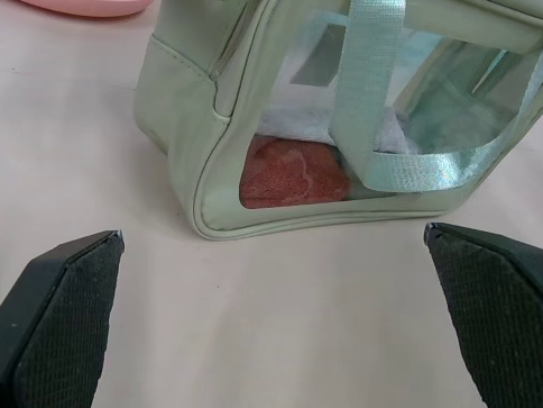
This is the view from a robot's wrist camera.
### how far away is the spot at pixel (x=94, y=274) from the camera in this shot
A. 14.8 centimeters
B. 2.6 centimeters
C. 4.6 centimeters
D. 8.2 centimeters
D

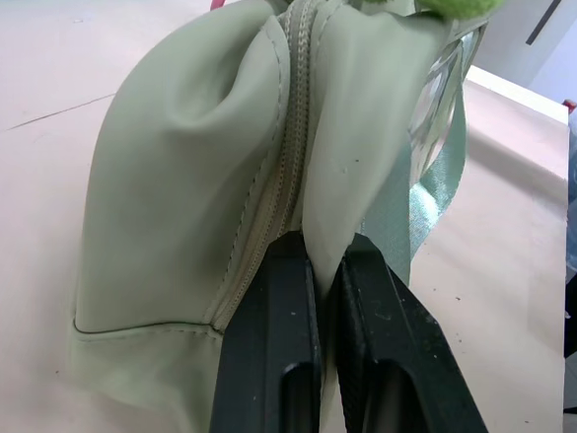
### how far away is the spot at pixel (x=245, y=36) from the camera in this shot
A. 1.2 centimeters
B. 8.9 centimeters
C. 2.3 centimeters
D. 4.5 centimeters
B

